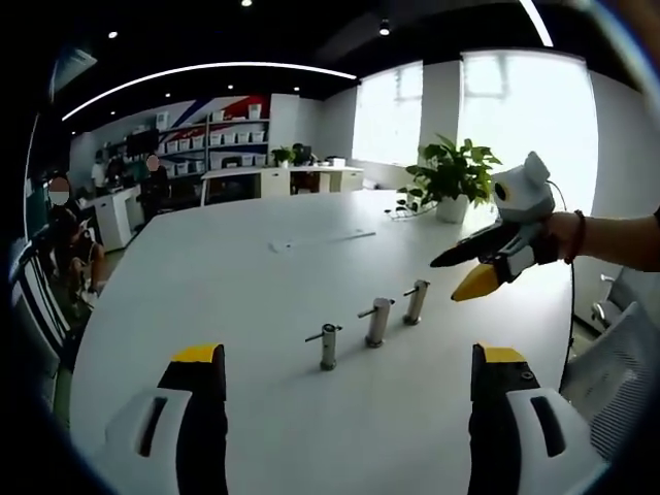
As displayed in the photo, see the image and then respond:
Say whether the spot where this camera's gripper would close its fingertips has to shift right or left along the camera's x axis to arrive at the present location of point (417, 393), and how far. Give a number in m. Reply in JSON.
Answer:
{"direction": "right", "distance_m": 0.076}

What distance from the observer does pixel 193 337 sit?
224mm

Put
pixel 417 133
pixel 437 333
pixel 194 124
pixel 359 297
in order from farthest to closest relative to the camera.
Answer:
1. pixel 194 124
2. pixel 417 133
3. pixel 359 297
4. pixel 437 333

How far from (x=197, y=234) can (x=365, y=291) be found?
0.516m

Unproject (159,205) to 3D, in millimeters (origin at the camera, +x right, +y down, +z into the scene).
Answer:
(-3401, -834, 2873)

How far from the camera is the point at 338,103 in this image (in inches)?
168.20

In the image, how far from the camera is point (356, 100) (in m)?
3.787

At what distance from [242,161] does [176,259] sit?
4.805 meters

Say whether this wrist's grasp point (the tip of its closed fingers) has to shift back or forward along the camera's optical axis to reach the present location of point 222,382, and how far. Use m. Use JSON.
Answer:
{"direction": "back", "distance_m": 0.045}

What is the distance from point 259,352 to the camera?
0.751 feet

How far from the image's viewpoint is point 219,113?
3584 millimetres

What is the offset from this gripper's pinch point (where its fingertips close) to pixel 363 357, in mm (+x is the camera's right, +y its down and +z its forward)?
(20, 69, 123)

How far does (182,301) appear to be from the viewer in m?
0.282

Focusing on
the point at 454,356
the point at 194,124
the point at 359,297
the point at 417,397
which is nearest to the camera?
the point at 417,397

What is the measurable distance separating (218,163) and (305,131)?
2316 mm

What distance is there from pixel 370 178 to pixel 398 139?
95.0 cm

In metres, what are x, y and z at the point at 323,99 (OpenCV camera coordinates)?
(-0.549, -4.005, 4.741)

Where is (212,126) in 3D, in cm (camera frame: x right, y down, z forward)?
(-296.1, -281.6, 366.9)

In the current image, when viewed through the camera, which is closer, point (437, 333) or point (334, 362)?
point (334, 362)

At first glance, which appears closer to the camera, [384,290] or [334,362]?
[334,362]

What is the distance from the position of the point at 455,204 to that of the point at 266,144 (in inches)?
191.48

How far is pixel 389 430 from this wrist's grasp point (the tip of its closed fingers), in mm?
123

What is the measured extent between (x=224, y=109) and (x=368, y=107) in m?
3.367

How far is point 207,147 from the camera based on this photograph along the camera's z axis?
12.124 feet

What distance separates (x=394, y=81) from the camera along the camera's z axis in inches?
113.95

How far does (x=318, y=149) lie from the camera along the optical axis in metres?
5.277

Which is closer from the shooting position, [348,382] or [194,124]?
[348,382]
